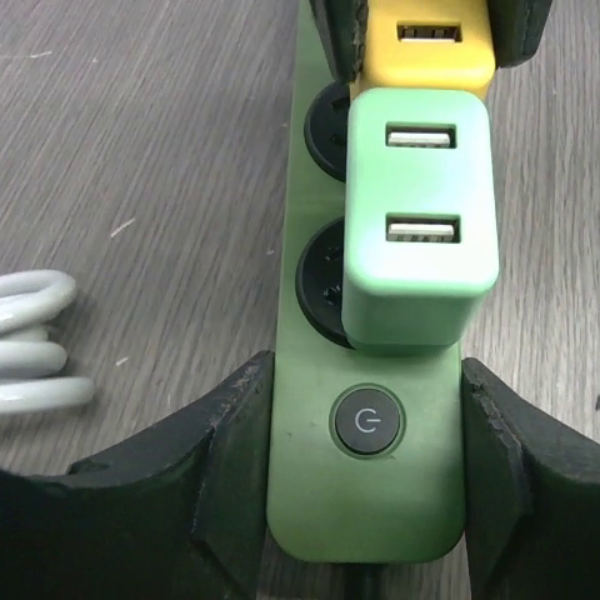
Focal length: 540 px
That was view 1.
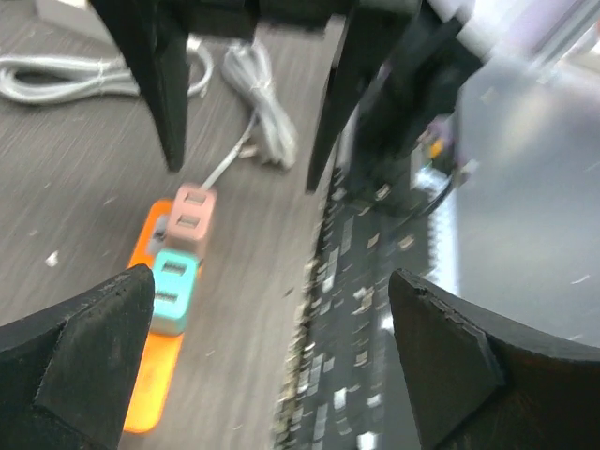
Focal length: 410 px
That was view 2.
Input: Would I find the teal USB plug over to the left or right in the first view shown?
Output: Right.
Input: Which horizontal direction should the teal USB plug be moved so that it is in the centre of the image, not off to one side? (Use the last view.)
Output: Right.
